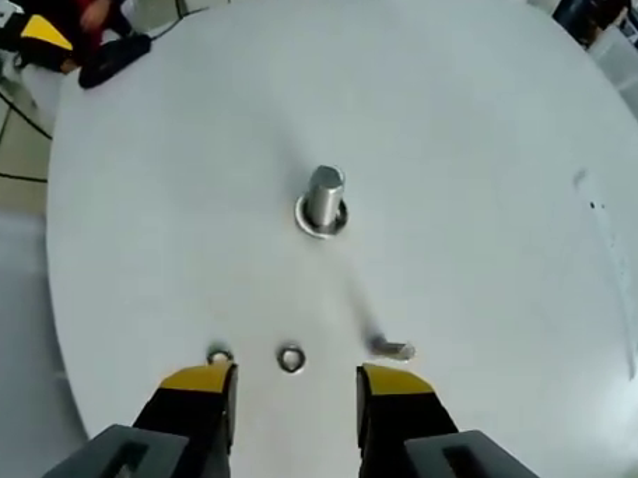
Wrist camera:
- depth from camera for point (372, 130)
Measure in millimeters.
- 253 mm
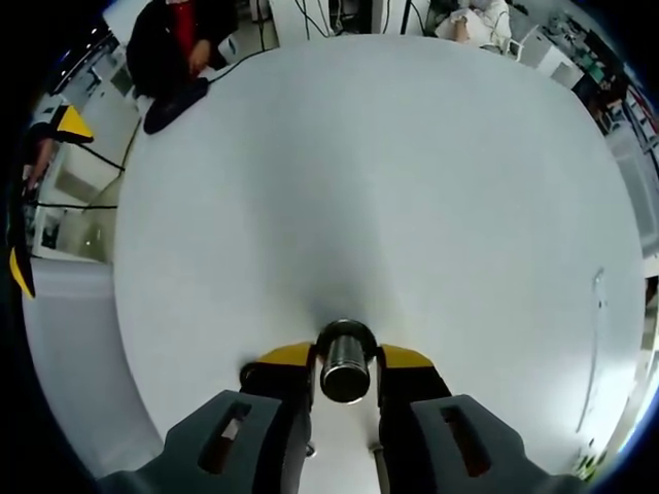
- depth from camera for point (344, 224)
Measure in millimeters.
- 143 mm
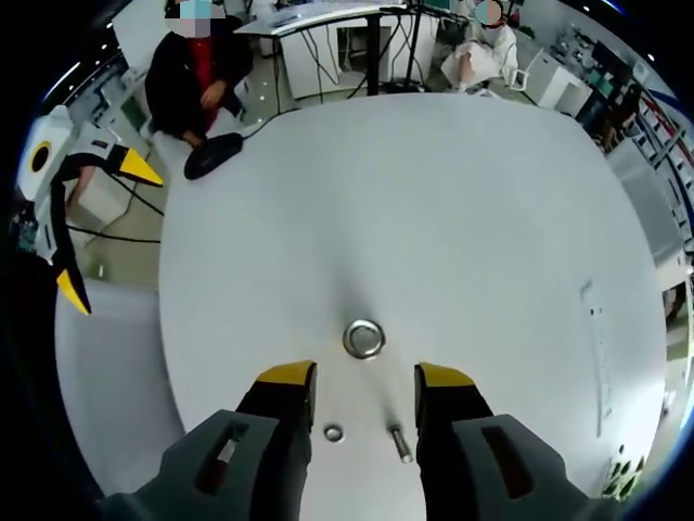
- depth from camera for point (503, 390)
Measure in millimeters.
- 184 mm
